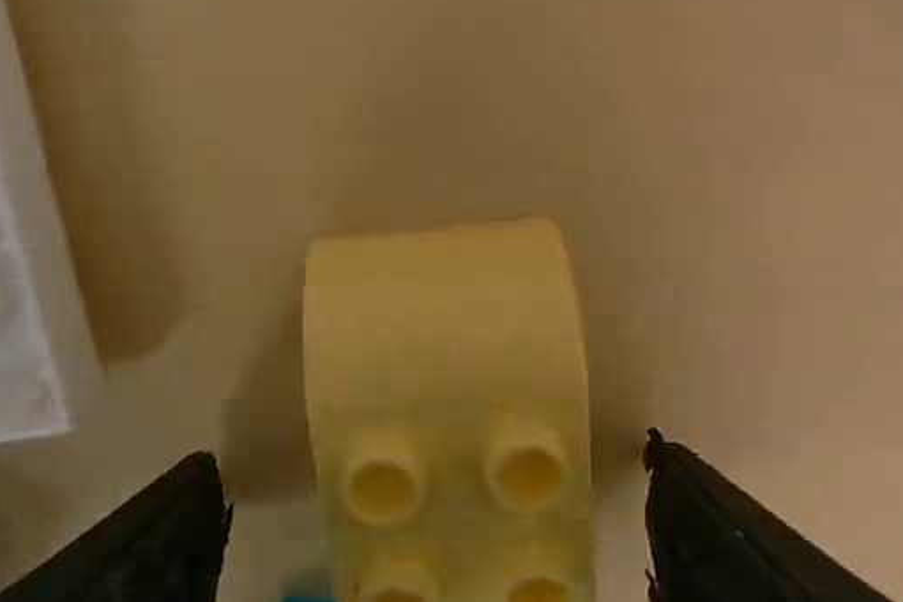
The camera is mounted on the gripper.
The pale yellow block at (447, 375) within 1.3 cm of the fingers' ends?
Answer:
no
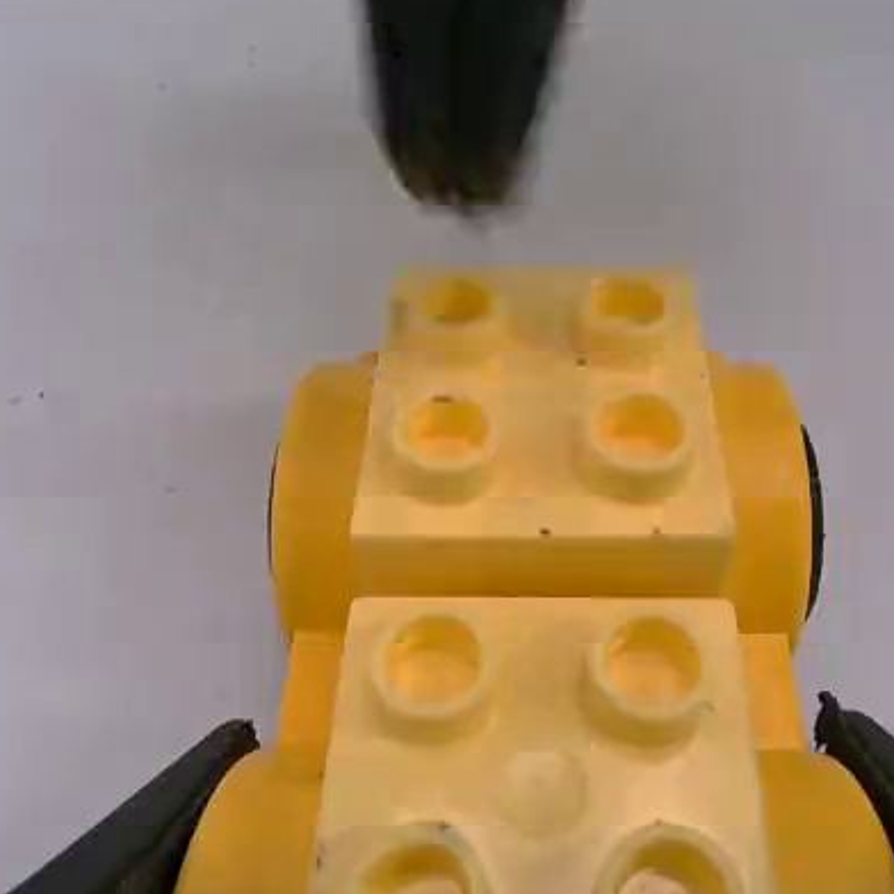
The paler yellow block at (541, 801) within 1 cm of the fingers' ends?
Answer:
no
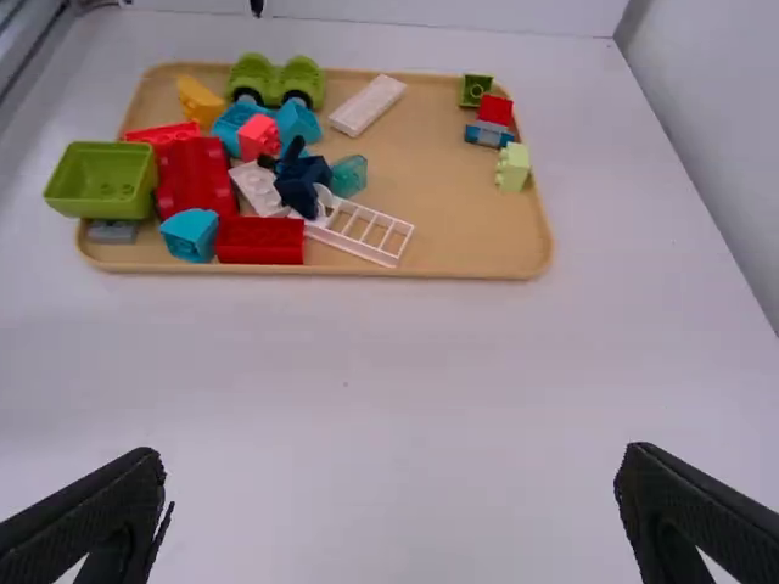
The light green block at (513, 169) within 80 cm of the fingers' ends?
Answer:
yes
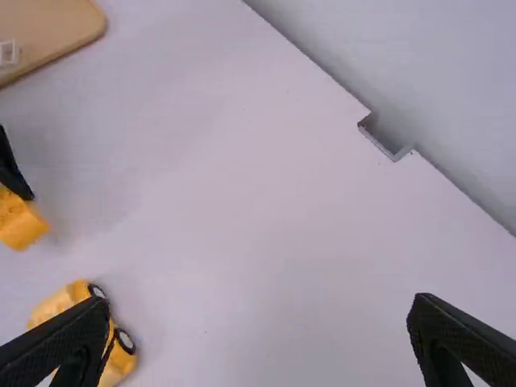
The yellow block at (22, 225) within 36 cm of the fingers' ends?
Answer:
yes
